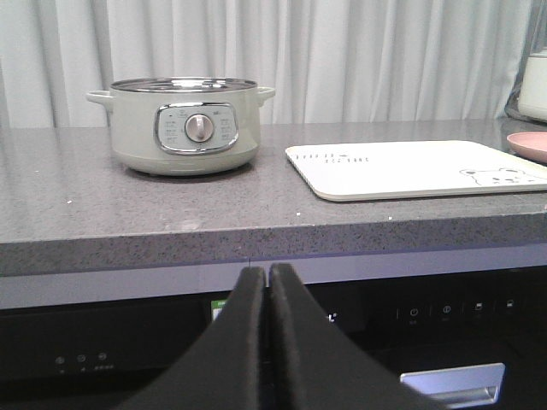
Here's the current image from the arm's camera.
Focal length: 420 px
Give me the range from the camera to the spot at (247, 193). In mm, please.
Around 596 millimeters.

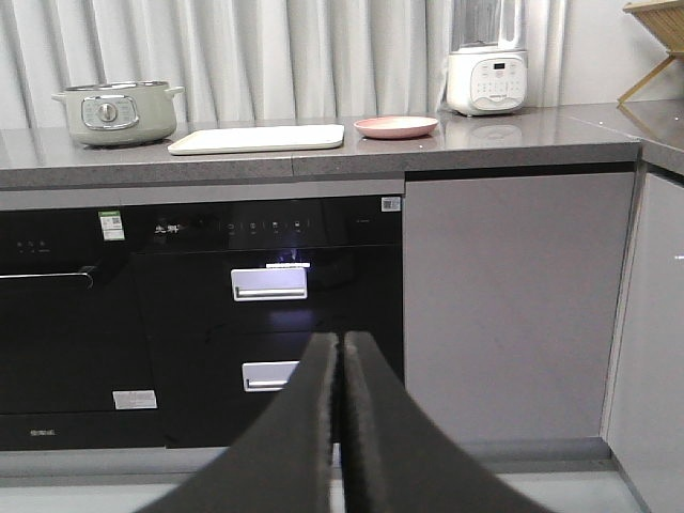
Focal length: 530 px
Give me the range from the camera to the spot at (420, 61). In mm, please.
Around 1609 millimeters.

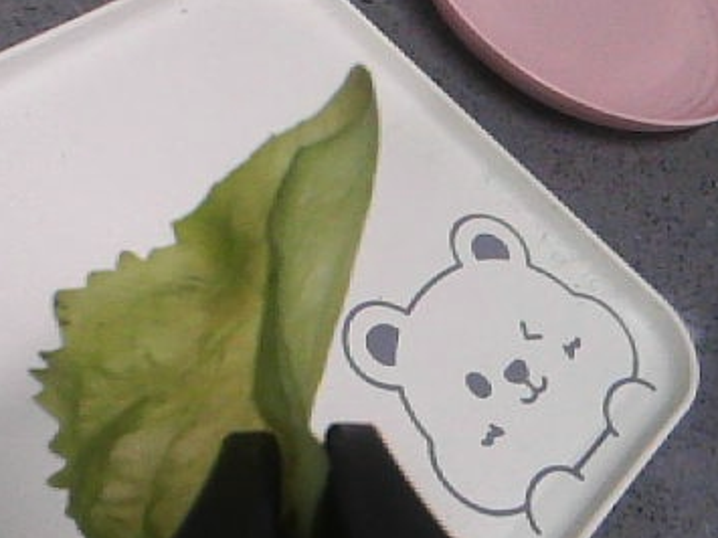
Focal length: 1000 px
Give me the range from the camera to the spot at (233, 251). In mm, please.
Around 144 millimeters.

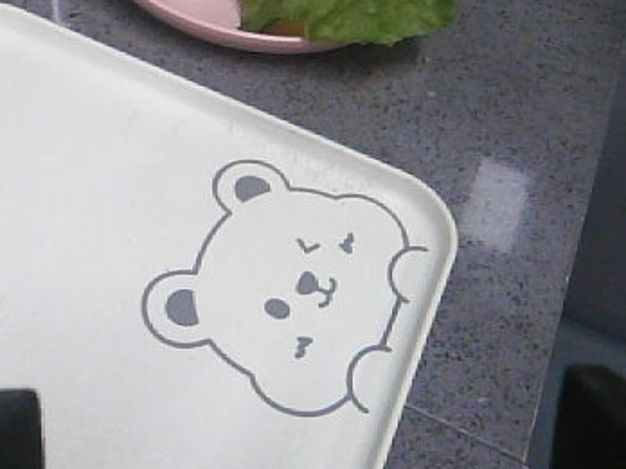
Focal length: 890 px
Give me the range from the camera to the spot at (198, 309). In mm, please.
Around 360 millimeters.

